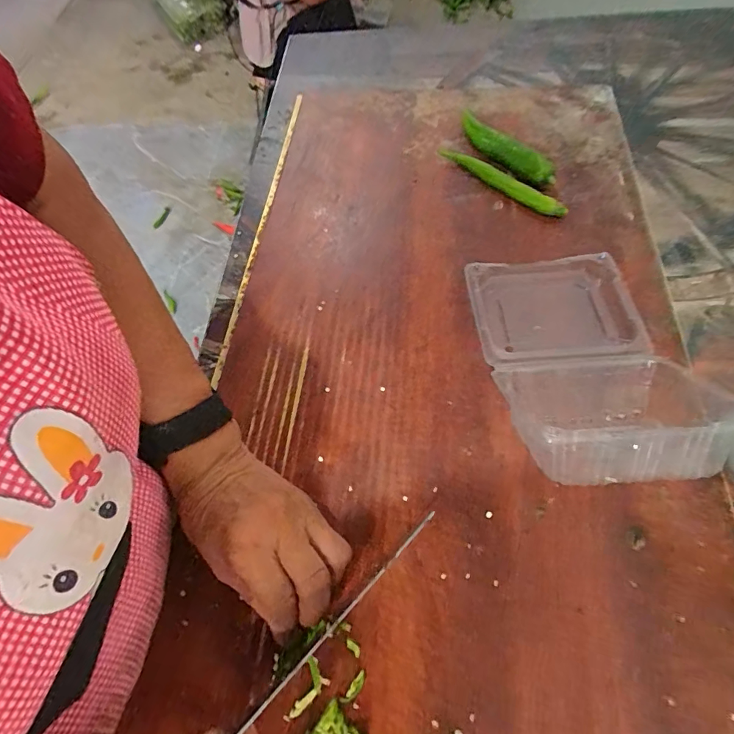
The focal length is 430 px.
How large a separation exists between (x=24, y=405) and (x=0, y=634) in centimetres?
8.1

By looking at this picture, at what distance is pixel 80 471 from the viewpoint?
0.166 metres

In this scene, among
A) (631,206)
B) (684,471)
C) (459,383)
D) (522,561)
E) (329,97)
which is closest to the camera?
(684,471)

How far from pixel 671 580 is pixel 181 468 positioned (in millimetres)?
329

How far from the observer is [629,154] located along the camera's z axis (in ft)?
1.636

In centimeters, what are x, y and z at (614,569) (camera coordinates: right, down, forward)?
(16.6, 13.6, 29.1)

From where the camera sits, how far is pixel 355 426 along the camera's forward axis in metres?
0.354

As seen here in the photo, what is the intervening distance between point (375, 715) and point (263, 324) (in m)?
0.311

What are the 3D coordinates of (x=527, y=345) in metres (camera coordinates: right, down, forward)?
(0.136, -0.018, 0.367)

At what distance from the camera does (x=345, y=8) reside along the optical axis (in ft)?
3.821

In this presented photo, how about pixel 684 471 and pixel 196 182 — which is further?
pixel 196 182

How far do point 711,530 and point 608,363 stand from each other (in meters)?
0.133

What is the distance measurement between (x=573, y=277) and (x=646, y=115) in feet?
1.128

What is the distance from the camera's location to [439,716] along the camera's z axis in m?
0.259

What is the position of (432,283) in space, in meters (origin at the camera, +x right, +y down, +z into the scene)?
(0.065, -0.083, 0.430)

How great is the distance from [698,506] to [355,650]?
0.837ft

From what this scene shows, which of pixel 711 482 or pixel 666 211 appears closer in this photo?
pixel 711 482

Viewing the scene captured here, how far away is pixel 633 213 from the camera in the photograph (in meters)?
0.455

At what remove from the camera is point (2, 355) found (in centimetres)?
14.0

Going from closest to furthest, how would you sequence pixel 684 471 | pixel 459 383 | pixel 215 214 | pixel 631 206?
pixel 684 471, pixel 459 383, pixel 631 206, pixel 215 214

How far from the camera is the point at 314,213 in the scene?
0.478 m

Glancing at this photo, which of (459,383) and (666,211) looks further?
(666,211)

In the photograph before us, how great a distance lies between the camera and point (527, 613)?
0.281 metres
